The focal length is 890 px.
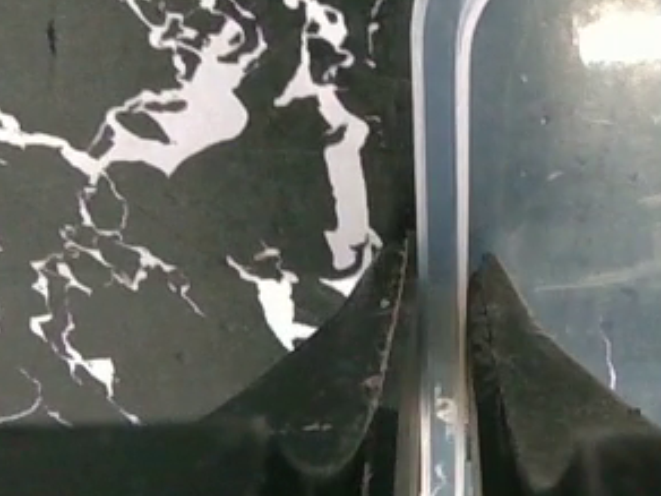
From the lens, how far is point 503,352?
0.097 m

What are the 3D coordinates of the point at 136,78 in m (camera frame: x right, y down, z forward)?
(-0.028, -0.026, 0.136)

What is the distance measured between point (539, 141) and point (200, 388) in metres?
0.079

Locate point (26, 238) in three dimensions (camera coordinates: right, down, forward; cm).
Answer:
(-4.9, -0.2, 15.5)

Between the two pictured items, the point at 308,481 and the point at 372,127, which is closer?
the point at 308,481

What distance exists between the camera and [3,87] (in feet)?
0.454

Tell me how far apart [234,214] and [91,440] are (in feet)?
0.373

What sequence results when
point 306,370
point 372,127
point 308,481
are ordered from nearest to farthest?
point 308,481, point 306,370, point 372,127

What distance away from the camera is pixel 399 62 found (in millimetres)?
131

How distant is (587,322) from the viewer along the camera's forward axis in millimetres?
158

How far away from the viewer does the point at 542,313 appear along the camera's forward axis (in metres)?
0.157

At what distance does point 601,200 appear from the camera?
14.2 cm

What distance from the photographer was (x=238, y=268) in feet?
0.511

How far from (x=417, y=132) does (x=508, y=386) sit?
0.059 m

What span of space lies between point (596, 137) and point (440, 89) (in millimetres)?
26

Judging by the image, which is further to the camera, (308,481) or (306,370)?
(306,370)

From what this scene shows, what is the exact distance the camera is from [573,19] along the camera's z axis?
124mm

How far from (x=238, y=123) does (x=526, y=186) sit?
0.153 feet

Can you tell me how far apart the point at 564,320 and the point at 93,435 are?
0.431 ft

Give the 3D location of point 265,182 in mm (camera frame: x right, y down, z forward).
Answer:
(-10, -11, 145)

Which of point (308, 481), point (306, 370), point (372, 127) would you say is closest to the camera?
point (308, 481)

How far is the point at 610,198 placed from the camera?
0.142 metres
